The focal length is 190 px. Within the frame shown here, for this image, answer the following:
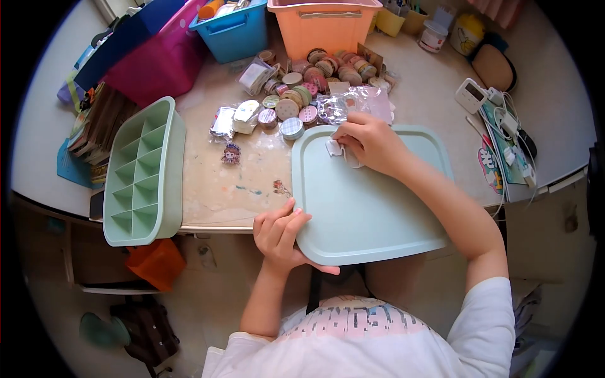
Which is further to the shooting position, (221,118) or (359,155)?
(221,118)

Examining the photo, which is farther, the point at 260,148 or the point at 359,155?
the point at 260,148

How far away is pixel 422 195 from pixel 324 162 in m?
0.17

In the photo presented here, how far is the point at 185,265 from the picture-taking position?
3.023 feet

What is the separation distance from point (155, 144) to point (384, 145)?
44.7 cm

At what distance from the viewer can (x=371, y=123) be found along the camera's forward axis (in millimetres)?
258

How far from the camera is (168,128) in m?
0.27

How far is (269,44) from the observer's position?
1.294 ft

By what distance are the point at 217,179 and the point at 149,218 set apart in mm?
179

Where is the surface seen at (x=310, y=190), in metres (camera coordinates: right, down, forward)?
(0.004, -0.002, 0.316)

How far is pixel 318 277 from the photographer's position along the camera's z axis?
0.51 metres

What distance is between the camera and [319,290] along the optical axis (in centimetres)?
45.0

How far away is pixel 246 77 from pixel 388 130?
295 mm

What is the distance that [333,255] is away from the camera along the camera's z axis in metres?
0.28

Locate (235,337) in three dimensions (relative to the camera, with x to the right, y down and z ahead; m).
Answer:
(-0.137, 0.278, 0.271)

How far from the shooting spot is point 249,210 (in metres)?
0.31

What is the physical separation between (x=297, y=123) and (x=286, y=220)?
171mm

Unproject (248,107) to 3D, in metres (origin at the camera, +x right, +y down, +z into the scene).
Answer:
(-0.109, -0.155, 0.322)

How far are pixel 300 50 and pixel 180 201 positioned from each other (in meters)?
0.40

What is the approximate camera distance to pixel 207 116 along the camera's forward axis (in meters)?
0.36
